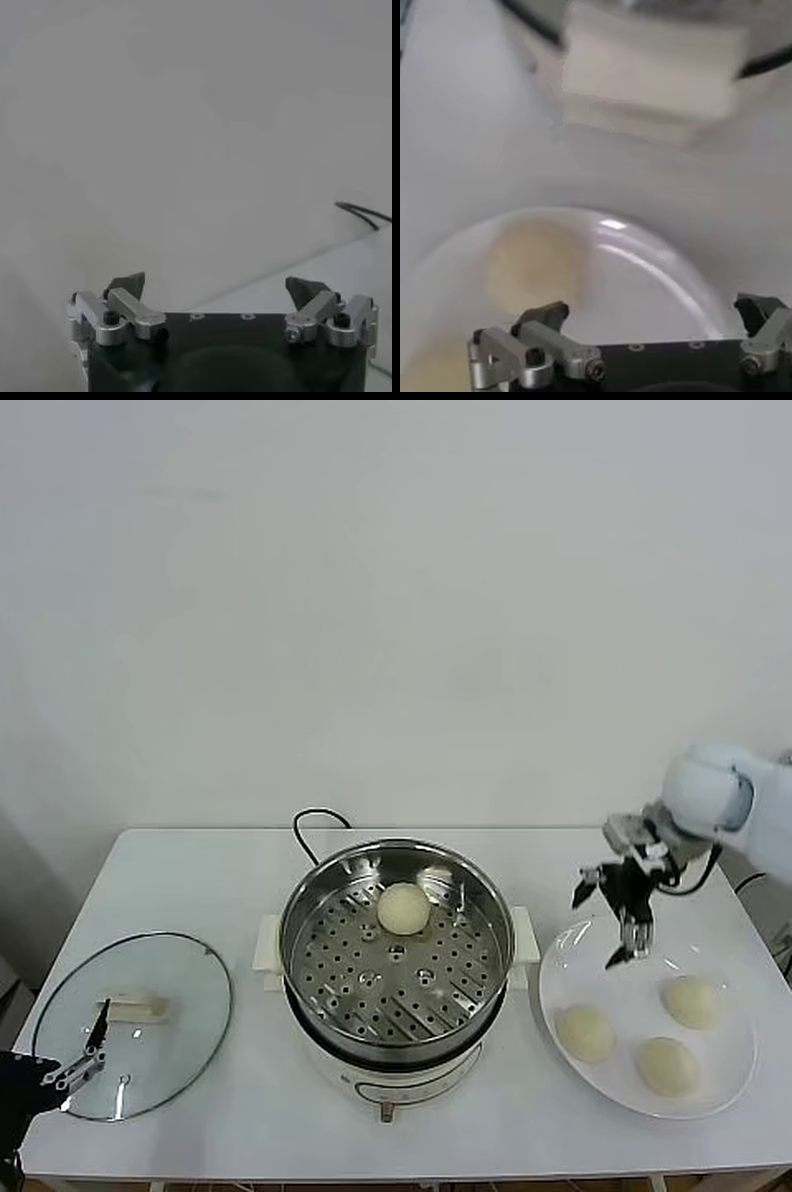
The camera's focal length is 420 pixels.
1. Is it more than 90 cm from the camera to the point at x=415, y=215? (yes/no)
no
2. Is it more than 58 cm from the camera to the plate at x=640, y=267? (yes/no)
no
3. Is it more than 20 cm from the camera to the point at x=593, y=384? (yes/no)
no
